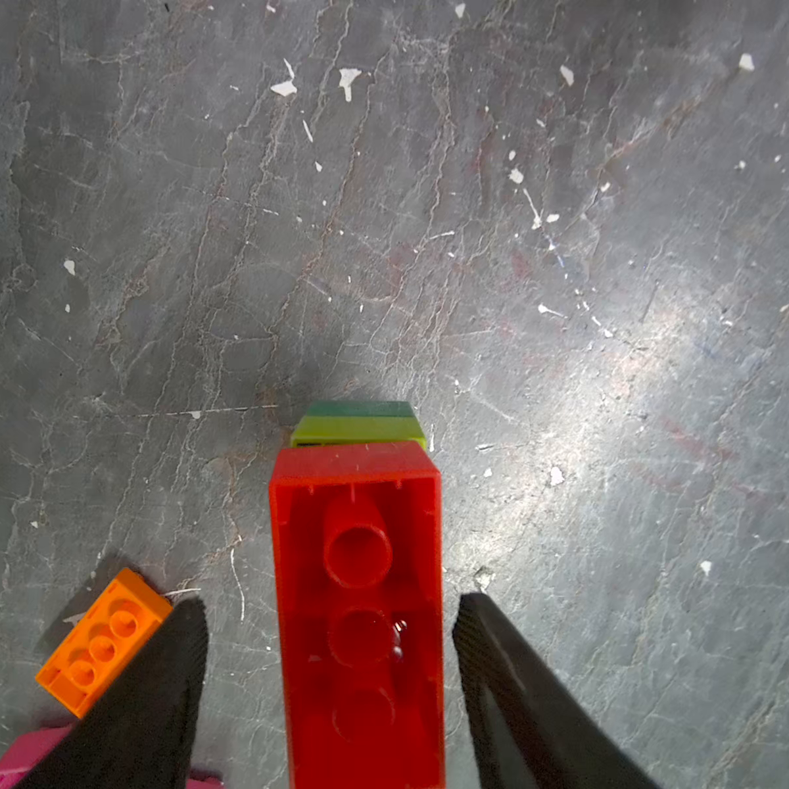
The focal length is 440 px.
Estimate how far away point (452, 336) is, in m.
0.176
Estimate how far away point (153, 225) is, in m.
0.179
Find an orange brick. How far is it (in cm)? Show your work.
Location: (125, 617)
Endpoints: (56, 697), (149, 587)
Span in pixels = sqrt((149 - 56)**2 + (697 - 587)**2) = 144 px
Actual span ~ 6.6 cm
Depth = focal length * actual span / span in pixels = 440 * 6.6 / 144 = 20.2 cm
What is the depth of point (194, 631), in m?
0.092
